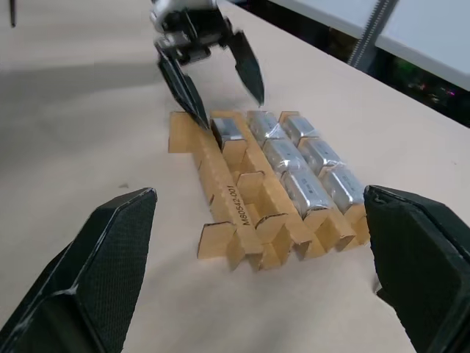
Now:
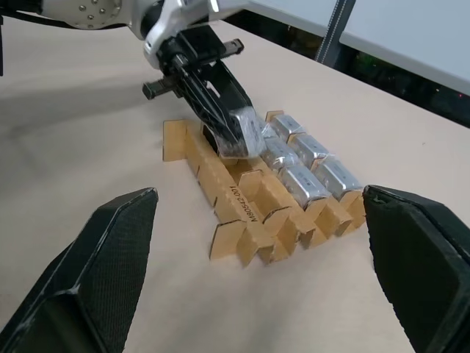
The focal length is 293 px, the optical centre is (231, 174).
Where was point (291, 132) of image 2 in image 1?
[303, 134]
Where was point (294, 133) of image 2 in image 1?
[306, 136]
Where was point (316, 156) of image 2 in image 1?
[325, 163]
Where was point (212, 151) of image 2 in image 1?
[216, 146]
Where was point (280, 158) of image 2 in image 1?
[286, 161]
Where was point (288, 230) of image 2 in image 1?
[283, 238]
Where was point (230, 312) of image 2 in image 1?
[207, 317]
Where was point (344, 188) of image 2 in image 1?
[351, 201]
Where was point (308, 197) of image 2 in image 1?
[309, 206]
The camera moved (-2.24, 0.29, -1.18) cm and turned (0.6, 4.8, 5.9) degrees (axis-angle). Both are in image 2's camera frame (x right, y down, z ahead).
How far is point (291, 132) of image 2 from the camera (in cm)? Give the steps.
Same point in image 1: (303, 134)
Lens distortion: small
Without the rotation = (303, 134) rotated by (-0.6, -4.8, -5.9) degrees = (273, 132)
Parallax in x = 273 - 291 = -18 px
Pixels from centre = 273 - 231 = 42 px
Depth = (focal length * move right - pixels from centre * move ahead) / parallax = (293 * (-2.24) - 42 * (-1.18)) / (-18) = (-656.32 - (-49.56)) / (-18) = -606.76 / (-18) = 33.7 cm
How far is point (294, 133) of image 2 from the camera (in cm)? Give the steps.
Same point in image 1: (306, 136)
Lens distortion: small
Without the rotation = (306, 136) rotated by (-0.6, -4.8, -5.9) degrees = (276, 134)
Parallax in x = 276 - 294 = -18 px
Pixels from centre = 276 - 231 = 45 px
Depth = (focal length * move right - pixels from centre * move ahead) / parallax = (293 * (-2.24) - 45 * (-1.18)) / (-18) = (-656.32 - (-53.1)) / (-18) = -603.22 / (-18) = 33.5 cm
